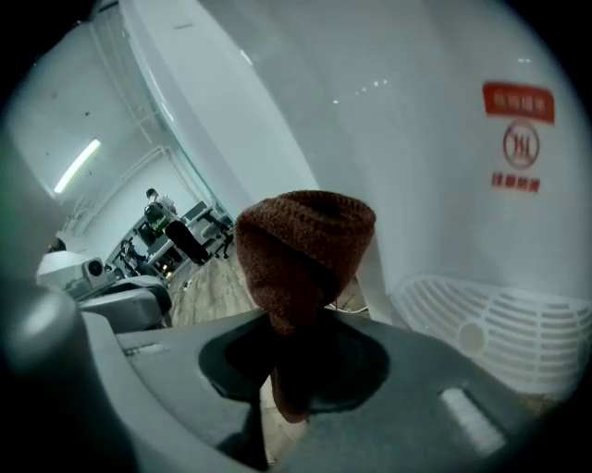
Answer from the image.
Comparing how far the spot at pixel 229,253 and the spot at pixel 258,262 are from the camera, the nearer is the spot at pixel 258,262.
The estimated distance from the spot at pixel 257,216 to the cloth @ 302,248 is 3 cm.
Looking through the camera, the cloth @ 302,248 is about 7 cm away.
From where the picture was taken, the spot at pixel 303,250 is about 7 cm away.
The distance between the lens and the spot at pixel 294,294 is 7 cm.
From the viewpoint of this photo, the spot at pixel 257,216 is 7 cm away.
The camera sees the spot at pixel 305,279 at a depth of 7 cm.
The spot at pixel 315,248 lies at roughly 7 cm from the camera.
